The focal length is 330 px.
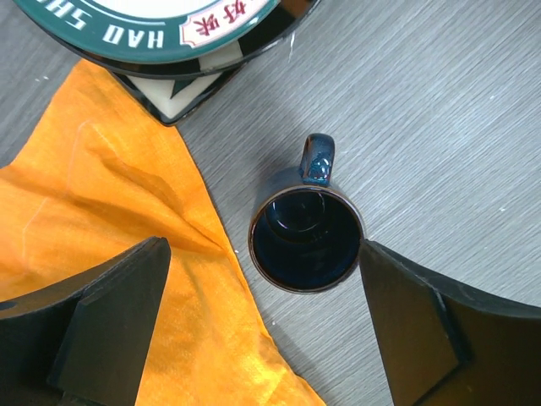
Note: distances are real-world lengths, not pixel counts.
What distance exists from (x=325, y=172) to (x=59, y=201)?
0.19 m

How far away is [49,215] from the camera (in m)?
0.23

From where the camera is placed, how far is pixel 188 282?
218mm

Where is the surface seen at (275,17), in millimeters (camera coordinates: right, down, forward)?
(3, -108, 190)

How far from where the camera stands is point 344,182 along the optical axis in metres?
0.25

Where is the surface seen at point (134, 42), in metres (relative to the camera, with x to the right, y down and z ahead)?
(-0.079, -0.094, 0.191)

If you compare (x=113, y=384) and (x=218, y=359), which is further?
(x=218, y=359)

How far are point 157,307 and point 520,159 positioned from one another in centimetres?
26.6

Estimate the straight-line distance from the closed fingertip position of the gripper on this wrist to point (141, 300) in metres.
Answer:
0.06

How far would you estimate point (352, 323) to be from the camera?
0.925ft

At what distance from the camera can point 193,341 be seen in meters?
0.20

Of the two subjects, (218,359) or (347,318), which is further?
(347,318)

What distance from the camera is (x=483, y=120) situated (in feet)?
0.77

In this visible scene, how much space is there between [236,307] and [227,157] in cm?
11.2

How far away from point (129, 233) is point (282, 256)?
0.11m

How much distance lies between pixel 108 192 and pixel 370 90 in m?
0.20

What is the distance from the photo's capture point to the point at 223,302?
0.24 m

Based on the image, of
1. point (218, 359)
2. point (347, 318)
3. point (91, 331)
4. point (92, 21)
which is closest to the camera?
point (91, 331)

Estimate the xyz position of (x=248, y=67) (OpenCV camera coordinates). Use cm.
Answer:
(-1.6, -9.5, 22.9)

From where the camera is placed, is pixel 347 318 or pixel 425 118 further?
pixel 347 318

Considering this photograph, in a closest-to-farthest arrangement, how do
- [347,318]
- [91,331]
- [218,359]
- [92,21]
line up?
[91,331], [92,21], [218,359], [347,318]

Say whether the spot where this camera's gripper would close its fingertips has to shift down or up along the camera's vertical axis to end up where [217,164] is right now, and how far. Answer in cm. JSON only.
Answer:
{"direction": "up", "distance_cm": 4.8}

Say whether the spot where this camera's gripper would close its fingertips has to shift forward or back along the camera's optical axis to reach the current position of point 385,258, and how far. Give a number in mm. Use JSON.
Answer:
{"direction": "back", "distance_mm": 31}

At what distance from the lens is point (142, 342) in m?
0.12

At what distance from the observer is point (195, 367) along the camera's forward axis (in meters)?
0.19

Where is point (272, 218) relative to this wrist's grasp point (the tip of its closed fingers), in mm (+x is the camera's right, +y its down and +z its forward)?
(4, -8, 97)

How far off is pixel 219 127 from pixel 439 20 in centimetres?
16.6
